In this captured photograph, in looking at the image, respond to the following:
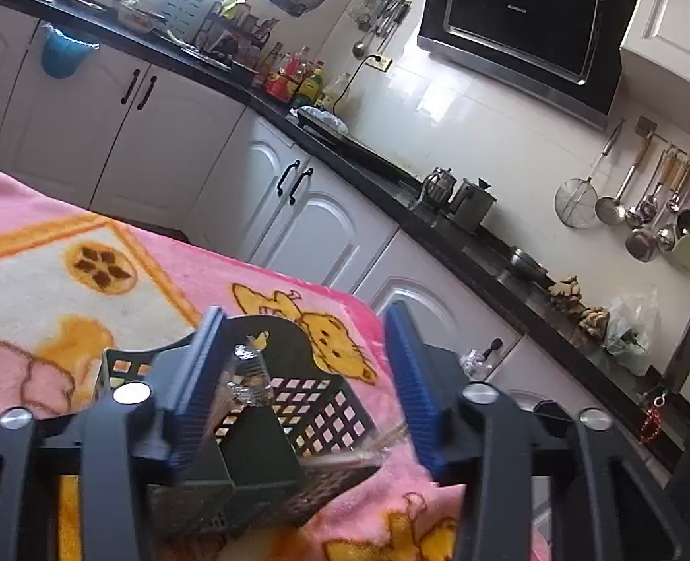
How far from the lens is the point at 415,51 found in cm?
160.5

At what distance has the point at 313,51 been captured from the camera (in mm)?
1918

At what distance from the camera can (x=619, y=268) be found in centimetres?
107.9

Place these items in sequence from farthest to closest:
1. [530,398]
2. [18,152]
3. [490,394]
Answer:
1. [18,152]
2. [530,398]
3. [490,394]

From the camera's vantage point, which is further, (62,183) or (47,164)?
(62,183)

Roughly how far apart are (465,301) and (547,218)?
2.059 feet

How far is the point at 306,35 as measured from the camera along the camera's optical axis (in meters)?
1.836

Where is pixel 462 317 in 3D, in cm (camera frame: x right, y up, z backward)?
(25.1, -8.2, -84.3)

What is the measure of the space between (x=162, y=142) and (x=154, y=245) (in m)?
0.947

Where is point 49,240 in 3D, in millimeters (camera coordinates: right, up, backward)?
(-330, 34, -369)

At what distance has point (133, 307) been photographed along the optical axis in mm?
389

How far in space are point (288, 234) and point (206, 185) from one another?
0.529 meters

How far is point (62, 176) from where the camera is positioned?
110.6 cm

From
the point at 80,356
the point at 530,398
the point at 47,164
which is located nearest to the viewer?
the point at 80,356

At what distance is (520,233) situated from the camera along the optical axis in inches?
50.82

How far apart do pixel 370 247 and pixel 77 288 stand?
0.741 metres

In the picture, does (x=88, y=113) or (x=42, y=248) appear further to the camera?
(x=88, y=113)

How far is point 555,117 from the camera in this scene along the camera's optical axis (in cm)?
121.9

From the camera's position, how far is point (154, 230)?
4.792 feet

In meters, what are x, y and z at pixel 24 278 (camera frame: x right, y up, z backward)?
(-0.307, -0.011, -0.305)

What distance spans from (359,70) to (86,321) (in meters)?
1.824

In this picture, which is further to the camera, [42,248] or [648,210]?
[648,210]

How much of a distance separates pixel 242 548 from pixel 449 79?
1692mm
